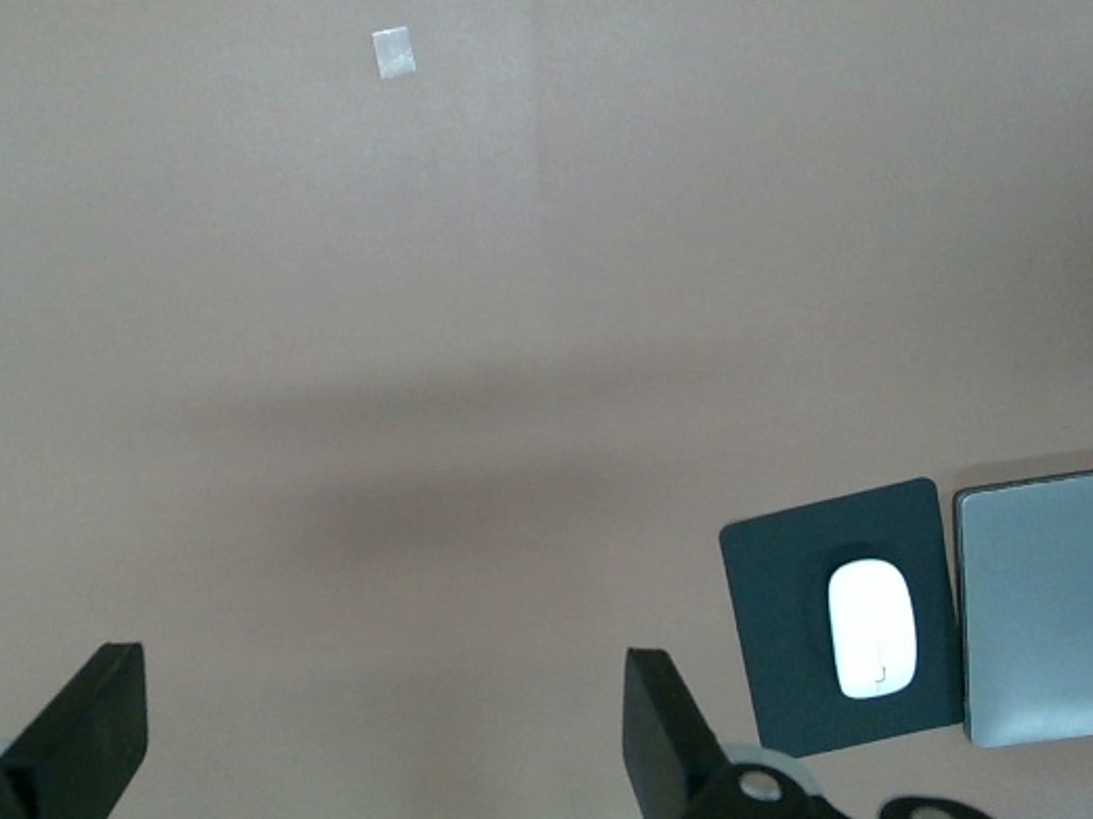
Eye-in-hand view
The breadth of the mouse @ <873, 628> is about 0.061 meters.
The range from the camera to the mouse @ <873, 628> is 0.600 meters.
